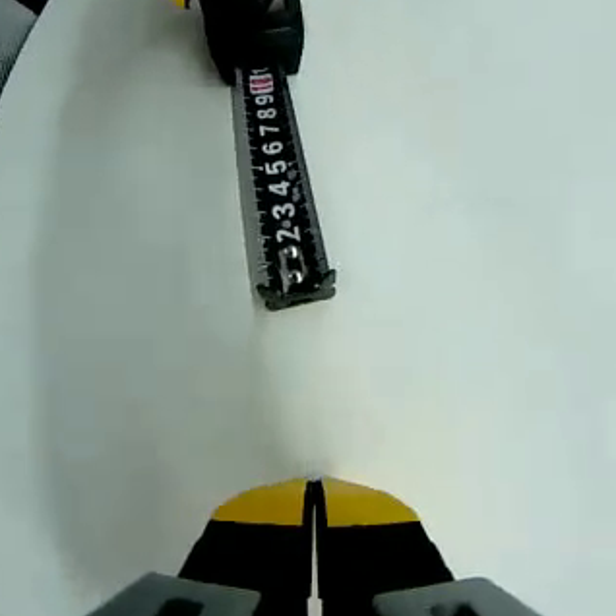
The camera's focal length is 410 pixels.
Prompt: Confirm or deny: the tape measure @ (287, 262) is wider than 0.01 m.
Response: Yes

